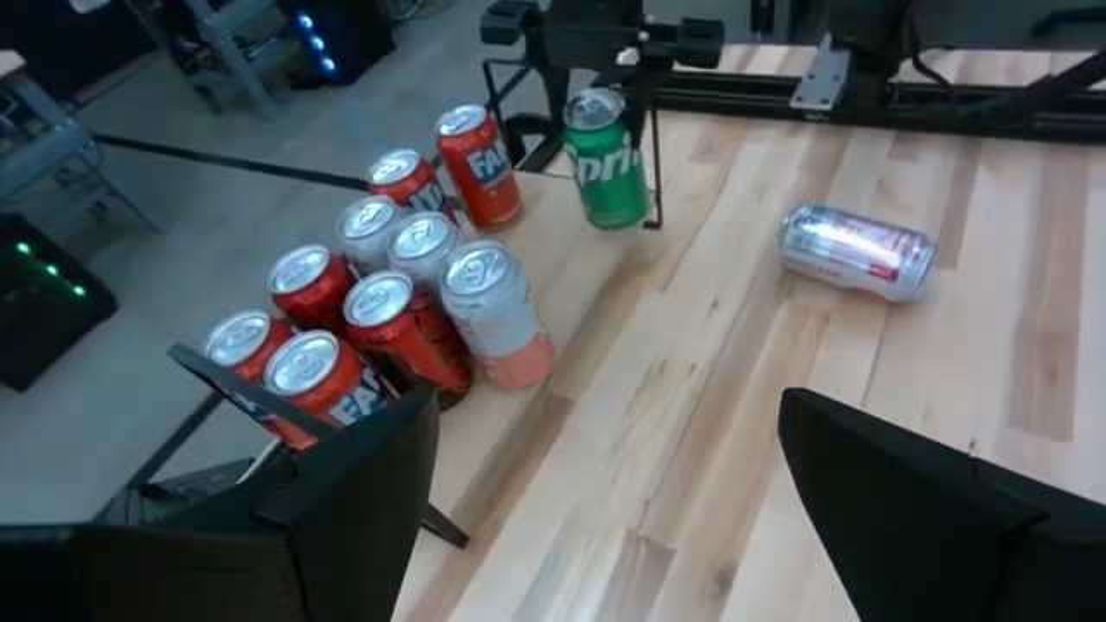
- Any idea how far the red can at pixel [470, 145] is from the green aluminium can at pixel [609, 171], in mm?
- 150 mm.
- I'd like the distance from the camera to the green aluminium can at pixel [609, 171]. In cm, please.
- 48.4 cm.
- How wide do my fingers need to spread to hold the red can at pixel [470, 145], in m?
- 0.058 m.
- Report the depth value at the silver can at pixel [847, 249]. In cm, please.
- 49.1 cm.
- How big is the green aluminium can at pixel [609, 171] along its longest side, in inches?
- 5.1 in.
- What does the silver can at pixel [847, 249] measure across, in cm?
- 6.3 cm.
